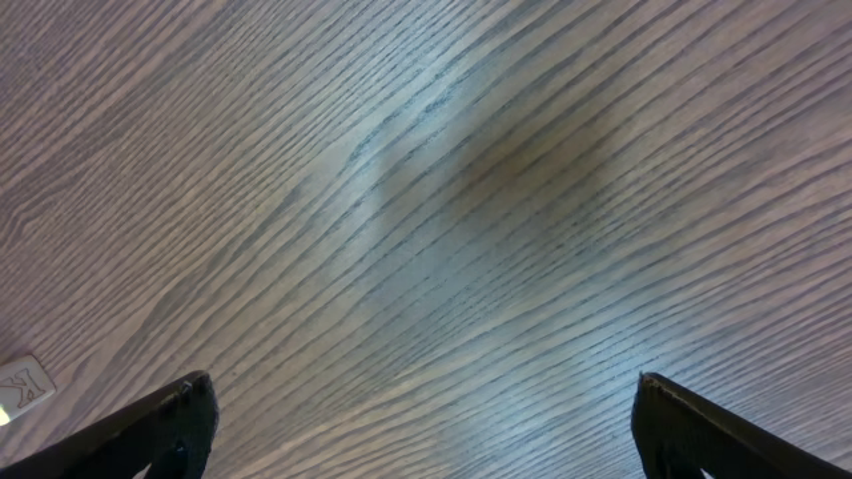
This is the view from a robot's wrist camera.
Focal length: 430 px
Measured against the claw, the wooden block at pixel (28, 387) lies left.
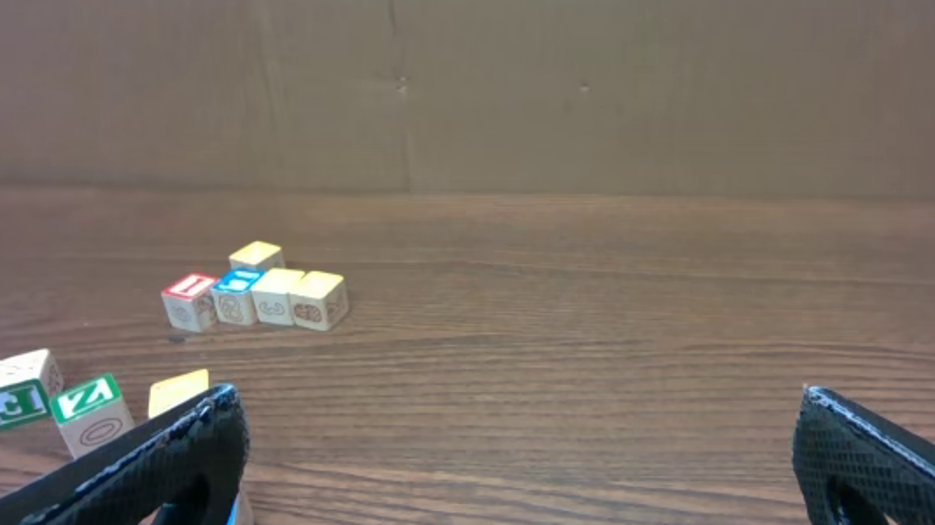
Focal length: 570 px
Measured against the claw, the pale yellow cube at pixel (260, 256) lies left.
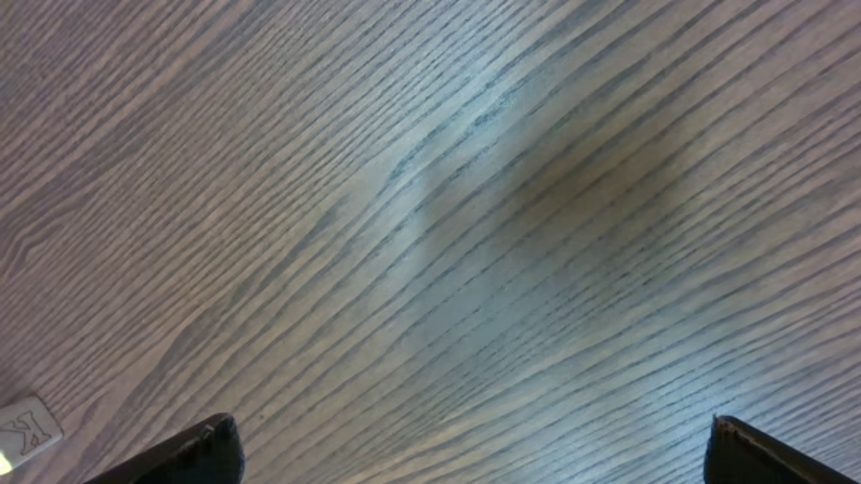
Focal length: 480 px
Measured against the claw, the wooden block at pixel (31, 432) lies left.
